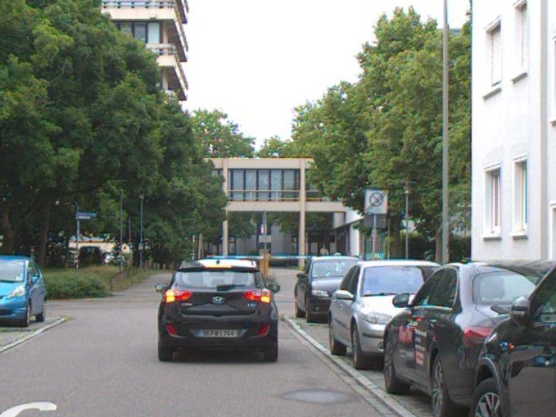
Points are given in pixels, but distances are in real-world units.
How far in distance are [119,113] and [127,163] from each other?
2185 mm

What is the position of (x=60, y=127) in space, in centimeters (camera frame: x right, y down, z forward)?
(-855, -304, 5173)

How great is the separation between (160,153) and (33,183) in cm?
559

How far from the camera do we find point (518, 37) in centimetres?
2792

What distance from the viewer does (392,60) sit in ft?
226

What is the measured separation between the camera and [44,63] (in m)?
48.5

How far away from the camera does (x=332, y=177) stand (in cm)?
7504

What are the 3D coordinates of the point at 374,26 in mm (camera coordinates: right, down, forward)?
(5477, -9868, 75979)

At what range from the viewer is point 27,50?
51616 millimetres

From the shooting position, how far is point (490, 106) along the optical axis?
30.1 metres

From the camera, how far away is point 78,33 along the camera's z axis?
170ft

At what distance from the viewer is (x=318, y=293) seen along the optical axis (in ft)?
96.1

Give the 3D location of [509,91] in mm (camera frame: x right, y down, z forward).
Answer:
(4901, -2356, 28295)

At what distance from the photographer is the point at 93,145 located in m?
52.3

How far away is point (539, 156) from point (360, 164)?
46260mm
